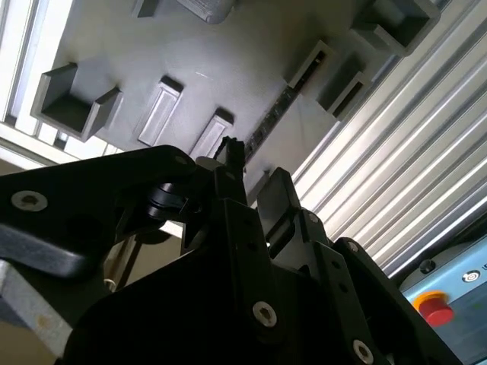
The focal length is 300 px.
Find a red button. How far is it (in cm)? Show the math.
Pixel: (435, 307)
Endpoints: (427, 292), (438, 325)
Span in pixels = √((438 - 427)² + (325 - 292)²) = 35 px
Actual span ≈ 3.3 cm
Distance from the camera = focal length · actual span / span in pixels = 300 · 3.3 / 35 = 28.3 cm
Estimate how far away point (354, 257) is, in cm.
10.6
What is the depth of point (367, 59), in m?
0.225
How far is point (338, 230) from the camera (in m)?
0.319
